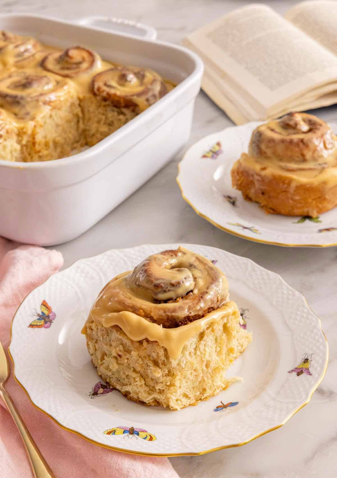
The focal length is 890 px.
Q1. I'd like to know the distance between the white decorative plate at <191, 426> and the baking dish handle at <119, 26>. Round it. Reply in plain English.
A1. distance from the white decorative plate at <191, 426> to the baking dish handle at <119, 26> is roughly 55cm

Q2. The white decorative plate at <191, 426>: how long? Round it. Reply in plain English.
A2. The overall length of the white decorative plate at <191, 426> works out to 20cm.

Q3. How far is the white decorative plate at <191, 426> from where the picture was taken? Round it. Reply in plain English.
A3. In this image, the depth of the white decorative plate at <191, 426> is roughly 53cm.

